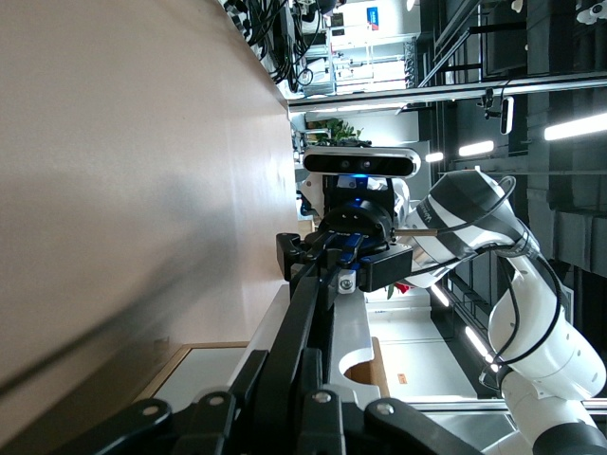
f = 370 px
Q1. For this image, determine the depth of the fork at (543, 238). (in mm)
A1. can't see any fork

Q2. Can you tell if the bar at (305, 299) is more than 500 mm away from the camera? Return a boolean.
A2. false

